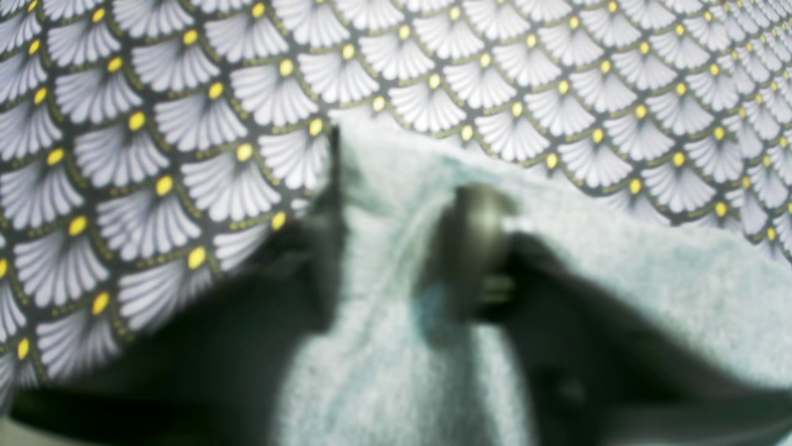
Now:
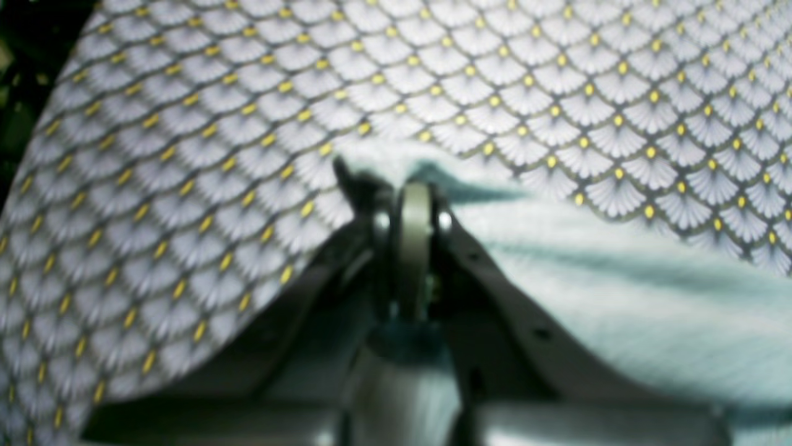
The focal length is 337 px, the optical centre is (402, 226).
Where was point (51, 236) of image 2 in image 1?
out of view
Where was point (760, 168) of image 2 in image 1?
out of view
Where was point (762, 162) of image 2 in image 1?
out of view
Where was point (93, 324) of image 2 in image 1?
out of view
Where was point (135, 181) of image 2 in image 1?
out of view
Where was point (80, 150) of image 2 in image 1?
out of view
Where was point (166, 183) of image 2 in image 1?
out of view
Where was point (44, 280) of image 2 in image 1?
out of view
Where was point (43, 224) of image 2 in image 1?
out of view
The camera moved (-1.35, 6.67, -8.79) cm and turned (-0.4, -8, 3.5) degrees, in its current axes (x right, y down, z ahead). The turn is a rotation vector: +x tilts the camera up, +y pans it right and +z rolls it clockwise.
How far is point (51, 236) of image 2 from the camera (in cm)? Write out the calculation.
Match in image 1: out of view, so can't triangulate
Depth ≈ 19.4 cm
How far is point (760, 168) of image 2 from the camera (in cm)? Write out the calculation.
Match in image 1: out of view, so can't triangulate
Depth ≈ 19.5 cm
